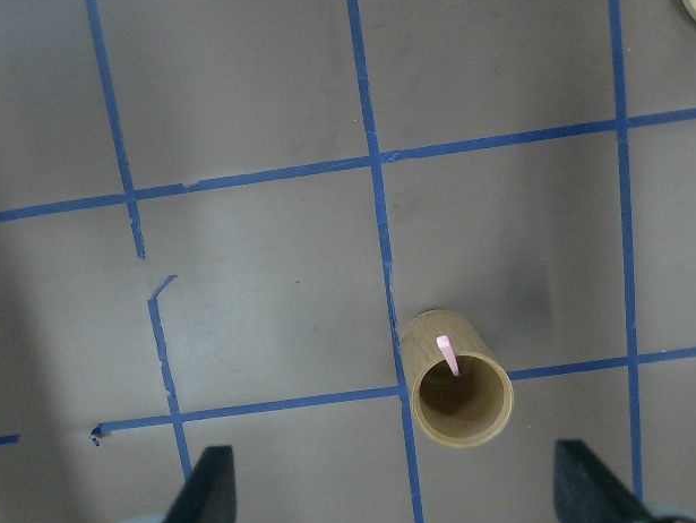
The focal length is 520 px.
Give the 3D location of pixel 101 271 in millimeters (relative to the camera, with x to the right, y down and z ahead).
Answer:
(-252, 10, 539)

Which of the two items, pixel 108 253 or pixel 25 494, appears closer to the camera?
pixel 108 253

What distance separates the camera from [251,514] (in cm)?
58.3

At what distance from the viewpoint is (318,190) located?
0.515 metres

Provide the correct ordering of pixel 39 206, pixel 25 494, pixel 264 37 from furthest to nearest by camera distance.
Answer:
pixel 25 494, pixel 39 206, pixel 264 37

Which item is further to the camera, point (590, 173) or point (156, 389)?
point (156, 389)

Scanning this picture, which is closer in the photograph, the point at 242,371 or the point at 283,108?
the point at 283,108

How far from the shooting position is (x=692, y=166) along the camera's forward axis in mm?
497

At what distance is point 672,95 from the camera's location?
0.486 meters

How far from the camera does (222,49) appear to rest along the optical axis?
1.623ft

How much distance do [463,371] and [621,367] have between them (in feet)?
0.558

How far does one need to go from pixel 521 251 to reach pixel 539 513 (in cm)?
29.4

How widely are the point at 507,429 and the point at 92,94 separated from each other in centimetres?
53.9

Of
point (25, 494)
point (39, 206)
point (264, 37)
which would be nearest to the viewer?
point (264, 37)

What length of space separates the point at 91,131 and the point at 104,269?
5.42 inches

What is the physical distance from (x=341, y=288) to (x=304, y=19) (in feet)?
0.847

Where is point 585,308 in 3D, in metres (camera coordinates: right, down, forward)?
(0.241, 0.048, 0.526)

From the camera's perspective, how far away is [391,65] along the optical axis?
0.491 m

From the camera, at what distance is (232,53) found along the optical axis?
495 mm

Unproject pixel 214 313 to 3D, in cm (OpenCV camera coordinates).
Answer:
(-13.8, 5.3, 54.2)

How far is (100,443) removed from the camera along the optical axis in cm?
57.4

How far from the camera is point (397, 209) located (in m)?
0.516

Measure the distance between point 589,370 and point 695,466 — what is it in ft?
0.544
